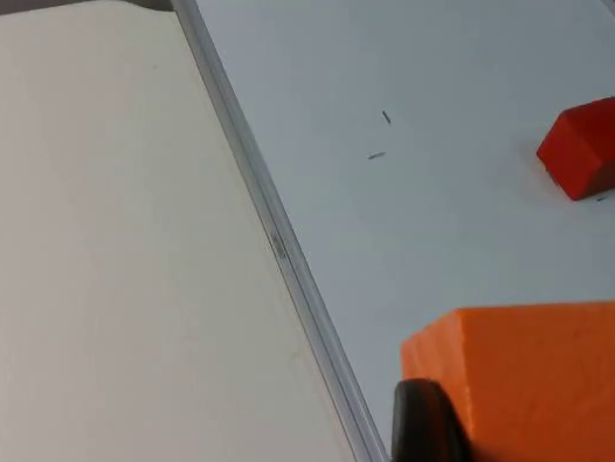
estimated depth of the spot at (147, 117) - 55.5 cm
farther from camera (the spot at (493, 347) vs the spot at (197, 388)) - the spot at (197, 388)
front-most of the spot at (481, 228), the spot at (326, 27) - the spot at (481, 228)
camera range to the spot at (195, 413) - 42.8 cm
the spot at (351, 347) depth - 45.5 cm
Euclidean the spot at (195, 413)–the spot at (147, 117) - 23.9 cm
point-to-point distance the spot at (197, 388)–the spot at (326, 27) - 33.8 cm
